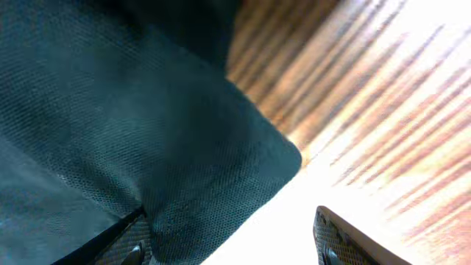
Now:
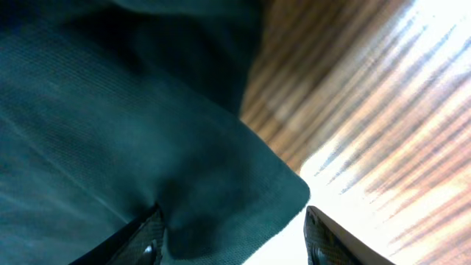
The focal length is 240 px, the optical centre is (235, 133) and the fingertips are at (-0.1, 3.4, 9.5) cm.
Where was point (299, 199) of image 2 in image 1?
[286, 164]
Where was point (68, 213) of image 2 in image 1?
[40, 187]
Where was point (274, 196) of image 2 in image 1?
[258, 162]
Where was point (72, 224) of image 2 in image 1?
[46, 199]
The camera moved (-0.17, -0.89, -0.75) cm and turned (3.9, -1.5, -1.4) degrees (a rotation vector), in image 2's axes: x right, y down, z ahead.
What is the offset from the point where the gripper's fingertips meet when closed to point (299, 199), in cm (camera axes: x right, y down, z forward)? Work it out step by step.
Match in image 1: (286, 164)
Lens distortion: small
Without the rotation = (286, 164) rotated by (-3.9, 1.5, 1.4) degrees = (292, 182)
Disparity in y = 182 - 199 = -17 px
Pixels from centre = 182 - 133 = 49 px
Depth = (focal length * move down - pixels from centre * move ahead) / disparity = (240 * (-0.89) - 49 * (-0.75)) / (-17) = (-213.6 - (-36.75)) / (-17) = -176.85 / (-17) = 10.4 cm
Right of the camera = (x - centre x) * depth / focal length = (299 - 235) * 10.4 / 240 = 2.8 cm
Down from the camera = (y - centre y) * depth / focal length = (199 - 133) * 10.4 / 240 = 2.9 cm
Offset = (right, down, depth) - fingertips = (2.8, 2.9, 10.4) - (-0.1, 3.4, 9.5) = (2.9, -0.5, 0.9) cm
Is that point where the fingertips would close? maybe
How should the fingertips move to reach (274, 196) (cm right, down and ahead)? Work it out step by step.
Match in image 1: (258, 162)
Lens distortion: small
Without the rotation = (258, 162) rotated by (-3.9, 1.5, 1.4) degrees = (264, 179)
Disparity in y = 179 - 196 = -17 px
Pixels from centre = 179 - 133 = 46 px
Depth = (focal length * move down - pixels from centre * move ahead) / disparity = (240 * (-0.89) - 46 * (-0.75)) / (-17) = (-213.6 - (-34.5)) / (-17) = -179.1 / (-17) = 10.5 cm
Right of the camera = (x - centre x) * depth / focal length = (274 - 235) * 10.5 / 240 = 1.7 cm
Down from the camera = (y - centre y) * depth / focal length = (196 - 133) * 10.5 / 240 = 2.8 cm
Offset = (right, down, depth) - fingertips = (1.7, 2.8, 10.5) - (-0.1, 3.4, 9.5) = (1.8, -0.6, 1.0) cm
Is that point where the fingertips would close? maybe
